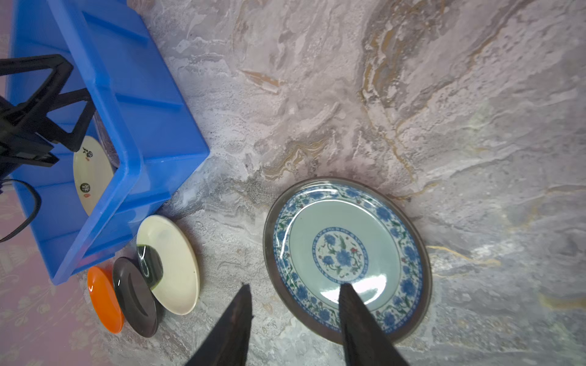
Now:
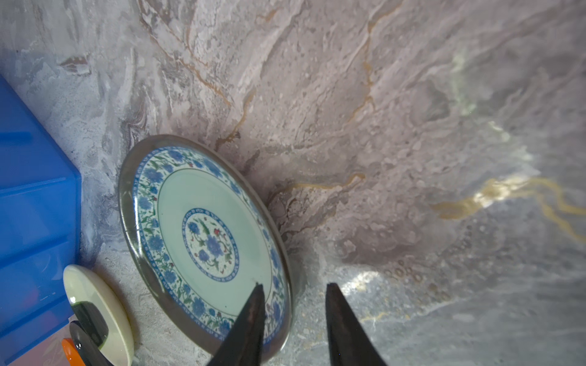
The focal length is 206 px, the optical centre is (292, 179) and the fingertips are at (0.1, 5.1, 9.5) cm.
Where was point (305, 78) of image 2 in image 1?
[485, 194]
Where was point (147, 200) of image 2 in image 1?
[295, 205]
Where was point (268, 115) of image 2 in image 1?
[443, 200]
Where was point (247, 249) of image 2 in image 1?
[378, 271]
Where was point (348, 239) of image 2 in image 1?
[467, 293]
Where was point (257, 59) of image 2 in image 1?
[453, 166]
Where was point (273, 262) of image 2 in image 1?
[401, 288]
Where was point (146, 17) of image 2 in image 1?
[366, 93]
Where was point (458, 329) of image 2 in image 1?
out of view
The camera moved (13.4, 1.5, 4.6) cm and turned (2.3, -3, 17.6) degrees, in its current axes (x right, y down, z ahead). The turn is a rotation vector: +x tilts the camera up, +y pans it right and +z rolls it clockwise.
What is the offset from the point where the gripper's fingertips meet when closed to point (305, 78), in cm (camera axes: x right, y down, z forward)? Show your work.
In image 1: (485, 194)
Lens distortion: small
With the camera's turn undone = (485, 194) rotated by (-2.3, 3, -17.6) degrees = (502, 139)
Disparity in x = 502 - 305 = 197 px
Pixels from centre = 502 - 292 = 210 px
Depth = (focal length * move right - pixels from centre * move ahead) / disparity = (206 * 13.4 - 210 * 4.6) / 197 = (2760.4 - 966) / 197 = 1794.4 / 197 = 9.1 cm
Right of the camera: about 0.5 cm
Down from the camera: about -4.1 cm
Offset = (right, down, depth) - fingertips = (0.5, -4.1, 9.1) - (0.1, 5.1, 9.5) = (0.4, -9.2, -0.4) cm
Between the fingers? no
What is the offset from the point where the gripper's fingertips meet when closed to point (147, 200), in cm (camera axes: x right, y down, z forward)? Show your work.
In image 1: (295, 205)
Lens distortion: small
With the camera's turn undone = (295, 205) rotated by (-2.3, 3, -17.6) degrees = (315, 210)
Disparity in x = 315 - 147 = 168 px
Pixels from centre = 315 - 292 = 23 px
Depth = (focal length * move right - pixels from centre * move ahead) / disparity = (206 * 13.4 - 23 * 4.6) / 168 = (2760.4 - 105.8) / 168 = 2654.6 / 168 = 15.8 cm
Right of the camera = (x - centre x) * depth / focal length = (147 - 292) * 15.8 / 206 = -11.1 cm
Down from the camera = (y - centre y) * depth / focal length = (200 - 179) * 15.8 / 206 = 1.6 cm
Offset = (right, down, depth) - fingertips = (-11.1, 1.6, 15.8) - (0.1, 5.1, 9.5) = (-11.2, -3.5, 6.3) cm
Between the fingers? no
